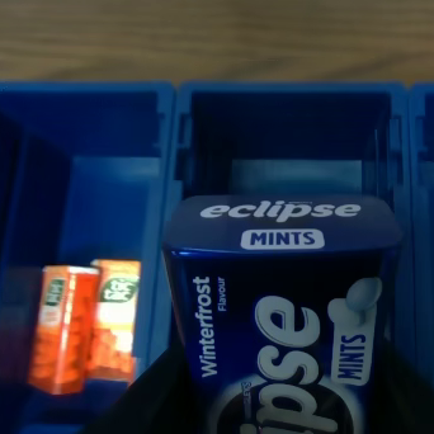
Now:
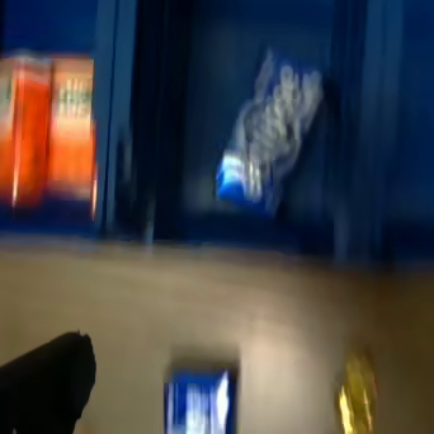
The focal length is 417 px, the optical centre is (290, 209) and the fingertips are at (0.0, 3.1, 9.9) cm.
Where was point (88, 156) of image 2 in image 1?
[128, 344]
